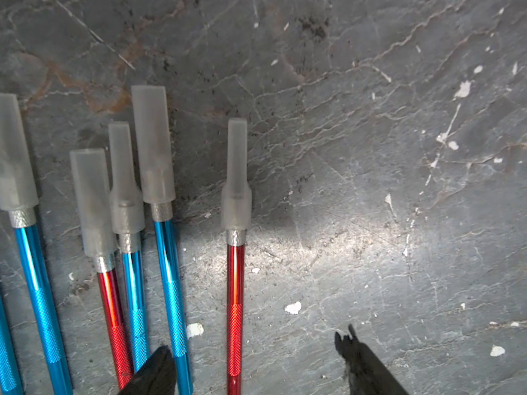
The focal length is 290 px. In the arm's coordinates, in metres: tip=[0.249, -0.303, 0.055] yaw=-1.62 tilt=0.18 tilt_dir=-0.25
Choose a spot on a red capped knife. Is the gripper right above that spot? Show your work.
Red capped knife: pixel (235, 313)
Spot straight below the gripper: (257, 289)
Gap right in the image ≈ -0.011 m
Gap up in the image ≈ -0.008 m
Image right, in the arm's axes = (cos(yaw), sin(yaw)) = (cos(-1.62), sin(-1.62)) = (-0.049, -0.999)
Image up, in the arm's axes = (-sin(yaw), cos(yaw)) = (0.999, -0.049)
Move = gap right · image right + gap up · image up = -0.011 · (-0.049, -0.999) + (-0.008) · (0.999, -0.049) = (-0.007, 0.011) m
New position = tip + move = (0.249, -0.303) + (-0.007, 0.011) = (0.242, -0.292) m
Length of the move = √((-0.007)² + 0.011²) = 0.013 m
Lined up (within 0.02 m)? 0.013 < 0.02, so yes
